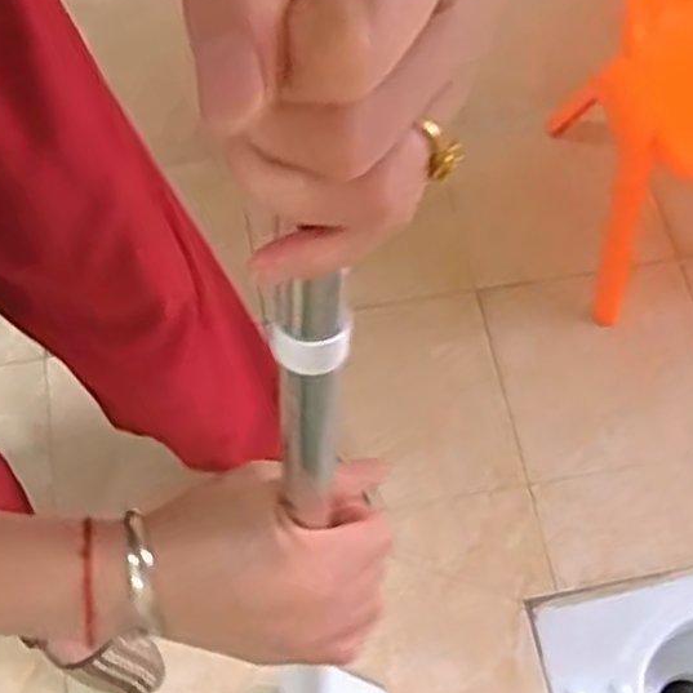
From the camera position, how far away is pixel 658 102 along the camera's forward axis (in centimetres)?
112.4

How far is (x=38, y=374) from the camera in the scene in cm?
120.0

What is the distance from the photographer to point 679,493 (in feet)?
3.644

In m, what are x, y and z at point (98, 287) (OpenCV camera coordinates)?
(-0.181, -0.039, 0.669)

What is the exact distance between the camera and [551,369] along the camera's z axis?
1189 mm

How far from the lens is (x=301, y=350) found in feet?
0.920

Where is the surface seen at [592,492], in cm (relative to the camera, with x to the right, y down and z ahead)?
(31.6, 18.9, 110.6)

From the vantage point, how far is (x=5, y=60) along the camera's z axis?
53.6cm

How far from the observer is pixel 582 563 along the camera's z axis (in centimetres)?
105.9

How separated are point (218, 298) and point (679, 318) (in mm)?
704

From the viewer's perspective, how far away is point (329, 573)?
348mm

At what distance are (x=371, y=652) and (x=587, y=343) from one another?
20.39 inches

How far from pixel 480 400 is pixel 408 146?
97.0cm

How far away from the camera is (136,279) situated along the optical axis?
0.681 m

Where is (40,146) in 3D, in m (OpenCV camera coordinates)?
(-0.188, -0.119, 0.581)
